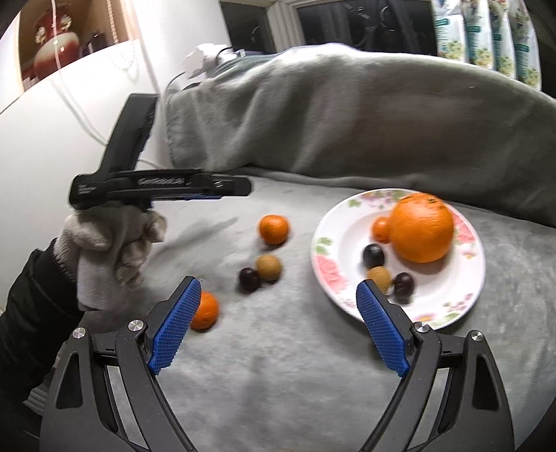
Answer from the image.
Prompt: How much distance lies between the floral plate @ (325,266) and the small mandarin @ (380,229), point to point (cm)? Leave out the unit.
Response: 7.8

Prompt: depth from camera for the floral plate @ (325,266)
Report lengths in cm. Leave out the unit.
Response: 19.4

Prompt: distance from camera to the small mandarin @ (380,229) (cm)? Leave out the unit.
Response: 21.9

Prompt: Depth of the spot at pixel (376,55) from the viewer (cm)? Leave out the unit.
Response: 19.0

Prompt: How distant is the spot at pixel (144,310) from the spot at pixel (273,181) (cm)? Leave out the unit.
Response: 28.8

Prompt: Depth order question: does the spot at pixel (346,50) come after the spot at pixel (273,181) going away from the camera? Return a boolean.
Response: False

Prompt: Which one is farther, camera-wise: the spot at pixel (105,102) or the spot at pixel (411,304)?
Response: spot at pixel (105,102)

